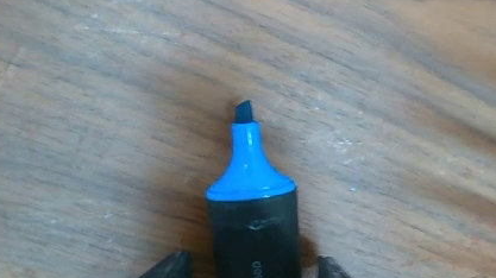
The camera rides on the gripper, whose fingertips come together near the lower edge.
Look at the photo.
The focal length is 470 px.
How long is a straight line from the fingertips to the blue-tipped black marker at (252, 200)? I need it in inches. 1in.
